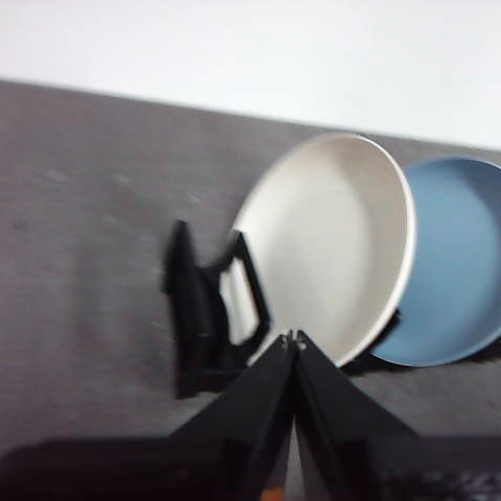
sideways move to the plate rack at (x=203, y=314) (centimetres; positive means right): -6.4
sideways move to the yellow plate at (x=329, y=247) (centimetres; use signs: + is right): +3.1
the plate rack at (x=203, y=314) depth estimate (centimetres): 33.5
forward distance from fingertips along the gripper's pointing direction to the yellow plate at (x=329, y=247) (centimetres): 26.0
